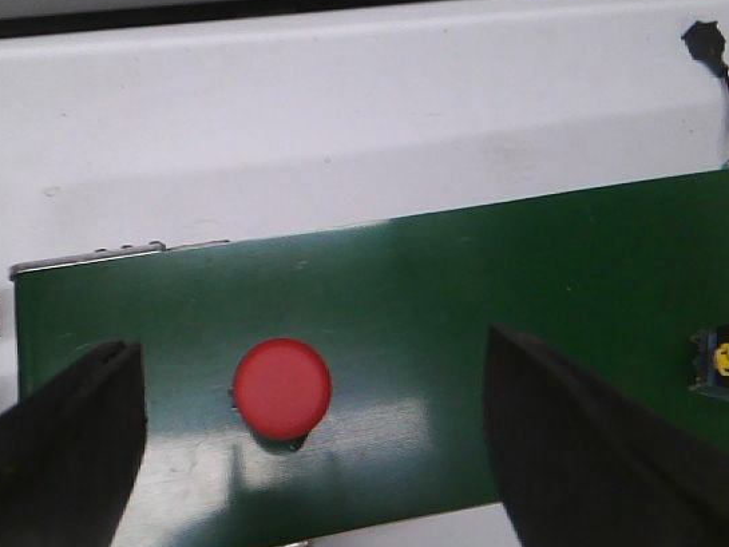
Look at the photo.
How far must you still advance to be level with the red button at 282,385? 12.9 cm
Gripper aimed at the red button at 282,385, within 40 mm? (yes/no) no
